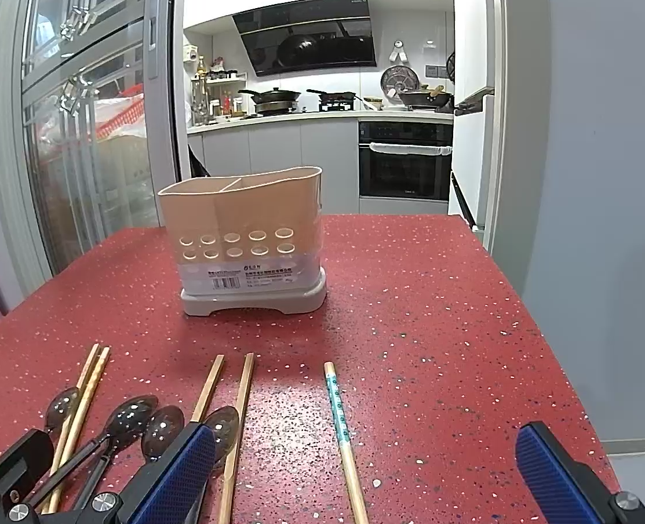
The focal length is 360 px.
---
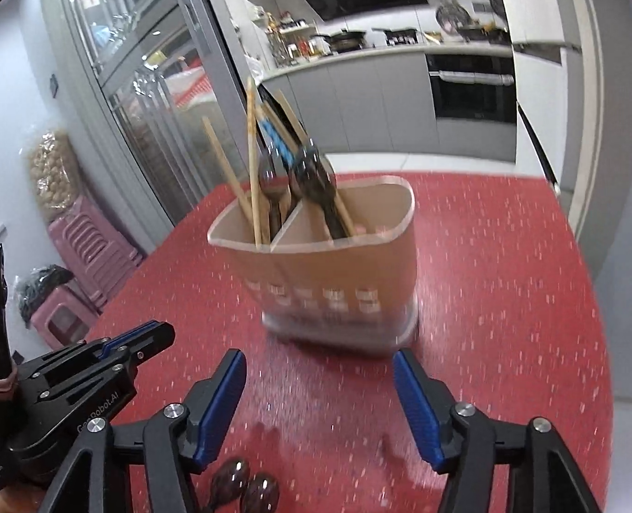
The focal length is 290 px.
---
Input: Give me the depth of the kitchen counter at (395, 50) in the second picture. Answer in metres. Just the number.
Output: 1.371
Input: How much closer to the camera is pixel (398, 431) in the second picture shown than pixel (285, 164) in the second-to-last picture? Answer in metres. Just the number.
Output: 1.949
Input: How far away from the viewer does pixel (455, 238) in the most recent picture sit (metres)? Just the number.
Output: 0.325
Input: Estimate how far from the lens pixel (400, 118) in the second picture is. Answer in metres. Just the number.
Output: 1.705
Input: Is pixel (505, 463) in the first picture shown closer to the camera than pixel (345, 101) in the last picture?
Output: Yes
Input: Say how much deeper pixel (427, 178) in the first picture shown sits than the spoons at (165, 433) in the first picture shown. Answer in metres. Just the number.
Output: 1.721
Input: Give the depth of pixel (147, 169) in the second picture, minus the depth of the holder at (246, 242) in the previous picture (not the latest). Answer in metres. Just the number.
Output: 0.634
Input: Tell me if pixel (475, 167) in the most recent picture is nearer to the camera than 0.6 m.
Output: No
